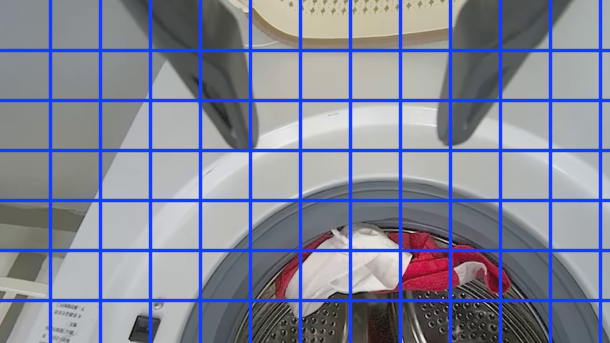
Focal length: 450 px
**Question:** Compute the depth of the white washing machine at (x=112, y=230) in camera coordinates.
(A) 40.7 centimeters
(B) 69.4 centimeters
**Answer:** A

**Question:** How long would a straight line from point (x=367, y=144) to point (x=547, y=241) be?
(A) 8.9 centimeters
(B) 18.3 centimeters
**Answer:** B

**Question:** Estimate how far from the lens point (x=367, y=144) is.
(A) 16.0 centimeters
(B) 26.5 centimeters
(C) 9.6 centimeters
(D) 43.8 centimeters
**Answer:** D

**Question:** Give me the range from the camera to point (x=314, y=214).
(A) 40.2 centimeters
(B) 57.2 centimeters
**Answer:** A

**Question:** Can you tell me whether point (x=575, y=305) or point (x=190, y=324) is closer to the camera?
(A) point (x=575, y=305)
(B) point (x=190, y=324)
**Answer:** A

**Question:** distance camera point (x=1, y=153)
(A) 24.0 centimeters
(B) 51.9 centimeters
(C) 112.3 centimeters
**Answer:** C

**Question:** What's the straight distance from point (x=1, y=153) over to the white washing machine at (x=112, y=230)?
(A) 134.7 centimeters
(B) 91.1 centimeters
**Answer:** B

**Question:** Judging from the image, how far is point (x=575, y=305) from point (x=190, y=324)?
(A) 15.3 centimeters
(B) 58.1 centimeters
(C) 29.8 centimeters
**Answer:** C

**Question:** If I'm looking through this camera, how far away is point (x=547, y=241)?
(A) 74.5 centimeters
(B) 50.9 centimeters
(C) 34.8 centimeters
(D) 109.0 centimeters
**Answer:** C

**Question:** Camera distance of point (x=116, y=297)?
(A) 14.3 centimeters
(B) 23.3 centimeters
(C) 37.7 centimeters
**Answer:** C

